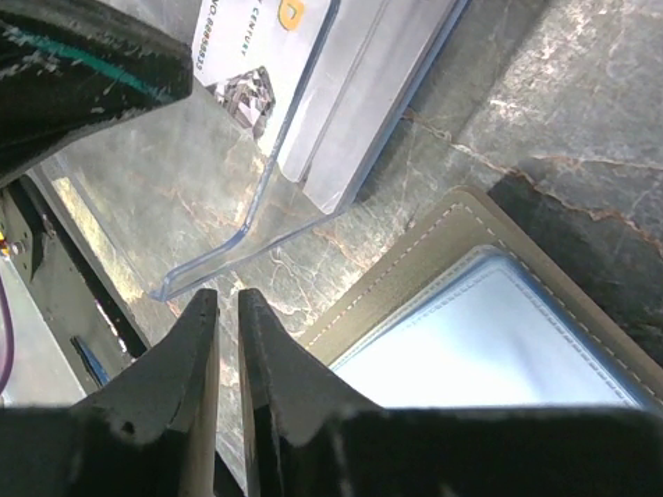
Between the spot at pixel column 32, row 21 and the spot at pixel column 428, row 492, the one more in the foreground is the spot at pixel column 428, row 492.
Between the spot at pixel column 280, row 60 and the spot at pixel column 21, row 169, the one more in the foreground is the spot at pixel column 21, row 169.
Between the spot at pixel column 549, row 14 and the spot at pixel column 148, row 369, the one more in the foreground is the spot at pixel column 148, row 369.
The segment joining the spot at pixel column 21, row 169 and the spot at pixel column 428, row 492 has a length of 111 millimetres.
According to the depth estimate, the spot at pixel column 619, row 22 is 109 millimetres from the camera.
